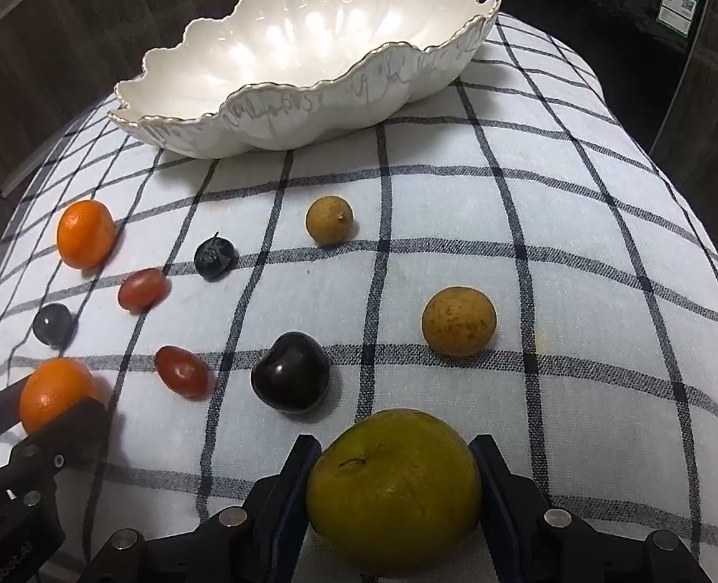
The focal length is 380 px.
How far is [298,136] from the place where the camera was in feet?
0.633

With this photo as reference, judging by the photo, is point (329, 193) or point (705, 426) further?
point (329, 193)

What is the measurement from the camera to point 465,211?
17.9 cm

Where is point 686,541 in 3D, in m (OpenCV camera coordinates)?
(0.112, 0.082, 0.073)

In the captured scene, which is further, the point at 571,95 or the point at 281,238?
the point at 571,95

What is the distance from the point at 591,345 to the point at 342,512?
0.370 ft

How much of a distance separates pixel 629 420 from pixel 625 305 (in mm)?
51

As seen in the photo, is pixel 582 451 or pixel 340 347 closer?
pixel 582 451

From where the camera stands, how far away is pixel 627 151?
0.187 meters

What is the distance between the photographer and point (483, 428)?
124 mm

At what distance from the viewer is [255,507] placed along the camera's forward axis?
7.7cm

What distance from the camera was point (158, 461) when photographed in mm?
136

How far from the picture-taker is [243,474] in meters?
0.129

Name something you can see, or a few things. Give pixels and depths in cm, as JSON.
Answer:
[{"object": "green fruit", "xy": [393, 492], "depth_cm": 7.5}, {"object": "cloth", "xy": [576, 285], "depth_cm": 14.6}]

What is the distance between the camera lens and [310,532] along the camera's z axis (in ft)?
0.368

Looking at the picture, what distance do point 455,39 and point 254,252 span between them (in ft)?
0.499

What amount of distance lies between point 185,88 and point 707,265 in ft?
1.311

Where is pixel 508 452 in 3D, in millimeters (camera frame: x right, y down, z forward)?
(51, 55, 117)
